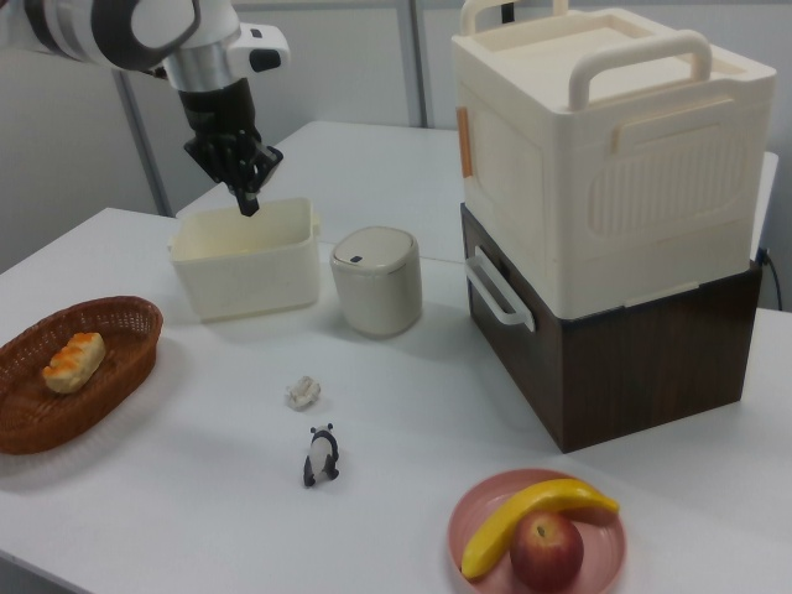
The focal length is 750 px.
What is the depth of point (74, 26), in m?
0.648
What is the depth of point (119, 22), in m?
0.640
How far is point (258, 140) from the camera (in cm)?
84.3
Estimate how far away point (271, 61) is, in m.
0.781
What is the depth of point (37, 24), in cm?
67.5
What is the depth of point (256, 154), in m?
0.844
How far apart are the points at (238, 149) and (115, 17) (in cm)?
22.5
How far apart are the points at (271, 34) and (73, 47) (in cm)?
20.7
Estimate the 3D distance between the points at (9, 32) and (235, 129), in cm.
22.8
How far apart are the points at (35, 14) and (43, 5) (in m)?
0.016
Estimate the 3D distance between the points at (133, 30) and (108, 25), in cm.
2.0
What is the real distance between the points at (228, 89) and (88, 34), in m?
0.175
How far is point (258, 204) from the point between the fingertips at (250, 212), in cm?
1.8
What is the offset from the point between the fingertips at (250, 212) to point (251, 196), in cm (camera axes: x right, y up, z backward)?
0.7, 1.6, 2.8
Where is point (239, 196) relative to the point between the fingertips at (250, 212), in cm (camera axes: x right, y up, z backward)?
-0.8, 1.6, 2.8
